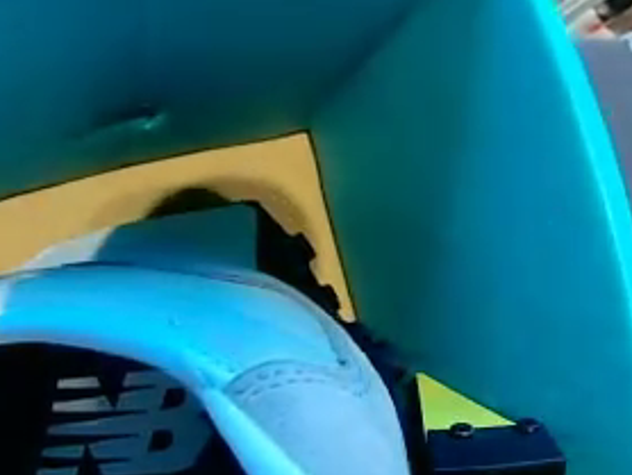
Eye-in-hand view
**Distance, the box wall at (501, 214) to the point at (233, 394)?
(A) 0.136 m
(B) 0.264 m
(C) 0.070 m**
(C)

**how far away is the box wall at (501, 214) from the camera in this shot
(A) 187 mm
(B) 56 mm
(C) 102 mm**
(C)

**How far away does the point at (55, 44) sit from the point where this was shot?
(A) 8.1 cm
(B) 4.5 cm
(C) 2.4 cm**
(A)

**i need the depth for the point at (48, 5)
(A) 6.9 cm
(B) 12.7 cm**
(A)

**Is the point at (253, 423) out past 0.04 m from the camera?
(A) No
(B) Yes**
(B)

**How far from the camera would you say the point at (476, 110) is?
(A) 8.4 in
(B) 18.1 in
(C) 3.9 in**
(C)

